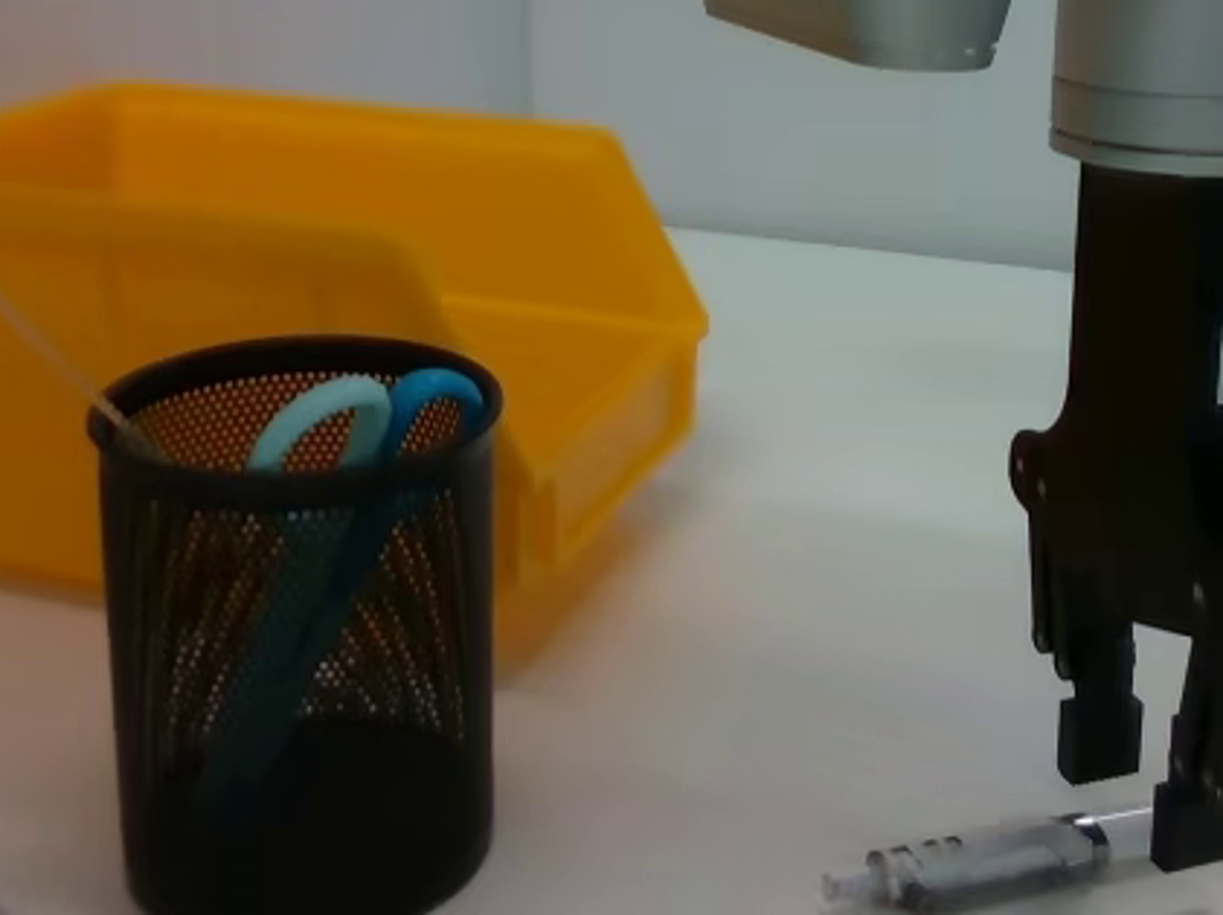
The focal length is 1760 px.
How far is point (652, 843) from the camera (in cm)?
40.0
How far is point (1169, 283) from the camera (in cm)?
32.5
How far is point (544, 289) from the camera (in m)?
0.570
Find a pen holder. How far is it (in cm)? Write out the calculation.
Location: (297, 608)
Opposite edges: (108, 625), (489, 625)
Apparent size = 489 - 108 = 381 px
Real size ≈ 7.5 cm
Depth = focal length × real size / apparent size = 1760 × 7.5 / 381 = 34.6 cm
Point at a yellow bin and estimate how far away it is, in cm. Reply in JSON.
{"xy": [155, 219], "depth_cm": 45.2}
